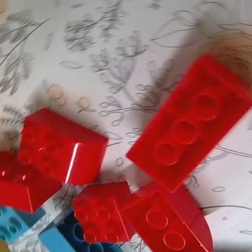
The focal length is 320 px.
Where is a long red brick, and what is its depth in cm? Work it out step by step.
Location: (190, 123)
Opposite edges: (164, 103), (217, 145)
Size in pixels = √((217 - 164)² + (145 - 103)²) = 68 px
True size ≈ 3.1 cm
Depth = focal length × true size / size in pixels = 320 × 3.1 / 68 = 14.6 cm
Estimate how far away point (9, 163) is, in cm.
20.8
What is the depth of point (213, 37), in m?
0.15
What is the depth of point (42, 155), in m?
0.19
